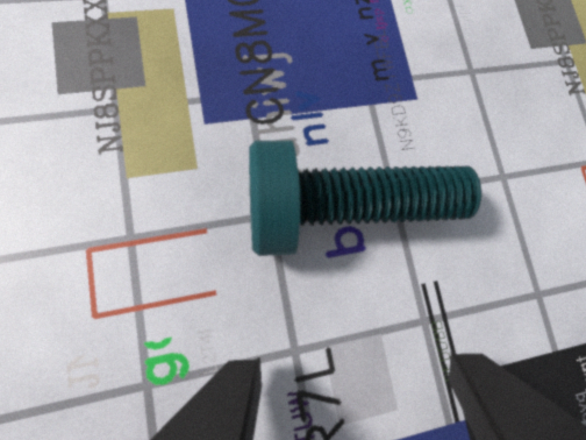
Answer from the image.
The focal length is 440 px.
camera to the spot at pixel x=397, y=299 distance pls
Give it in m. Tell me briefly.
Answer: It's 0.130 meters away.
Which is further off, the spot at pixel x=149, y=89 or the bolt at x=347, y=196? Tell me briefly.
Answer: The spot at pixel x=149, y=89 is the more distant one.
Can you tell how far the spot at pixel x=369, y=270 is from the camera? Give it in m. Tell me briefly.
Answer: Its depth is about 0.131 meters.
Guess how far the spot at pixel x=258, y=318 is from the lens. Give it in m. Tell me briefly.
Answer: Maybe 0.125 meters.
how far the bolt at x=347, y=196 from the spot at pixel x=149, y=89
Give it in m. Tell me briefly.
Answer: 0.071 meters
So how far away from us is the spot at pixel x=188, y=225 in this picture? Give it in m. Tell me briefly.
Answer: Depth: 0.129 meters.
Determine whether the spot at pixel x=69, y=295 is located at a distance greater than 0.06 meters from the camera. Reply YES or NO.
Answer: YES
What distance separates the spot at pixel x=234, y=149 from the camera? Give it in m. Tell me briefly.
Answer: Roughly 0.135 meters from the viewpoint.
